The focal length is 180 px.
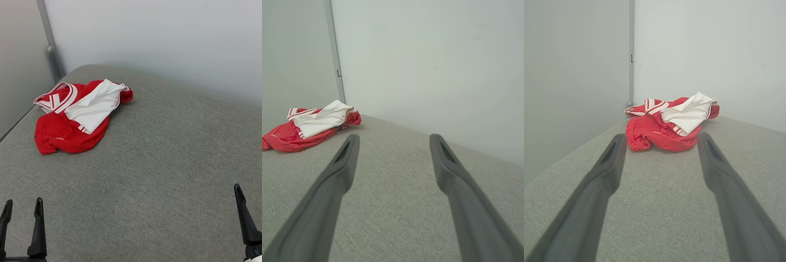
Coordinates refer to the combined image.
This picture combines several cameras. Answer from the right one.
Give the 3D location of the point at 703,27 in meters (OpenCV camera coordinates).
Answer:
(0.179, -0.386, 0.633)

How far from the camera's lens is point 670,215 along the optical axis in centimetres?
24.3

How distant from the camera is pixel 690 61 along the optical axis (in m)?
0.71

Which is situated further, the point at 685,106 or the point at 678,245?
the point at 685,106

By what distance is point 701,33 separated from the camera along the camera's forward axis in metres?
0.65

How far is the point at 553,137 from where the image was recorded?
59.7 cm

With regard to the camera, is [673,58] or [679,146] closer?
[679,146]

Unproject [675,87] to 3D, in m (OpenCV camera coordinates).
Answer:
(0.092, -0.192, 0.783)

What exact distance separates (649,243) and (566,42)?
0.57 m

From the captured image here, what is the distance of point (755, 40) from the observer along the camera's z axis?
22.47 inches

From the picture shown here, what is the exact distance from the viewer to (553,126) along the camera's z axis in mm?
588

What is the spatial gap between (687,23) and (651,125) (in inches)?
19.33

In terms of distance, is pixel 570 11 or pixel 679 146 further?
pixel 570 11

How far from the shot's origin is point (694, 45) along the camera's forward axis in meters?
0.67

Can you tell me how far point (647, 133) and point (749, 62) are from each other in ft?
1.66

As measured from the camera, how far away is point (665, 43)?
0.73m

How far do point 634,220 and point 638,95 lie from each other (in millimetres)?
726
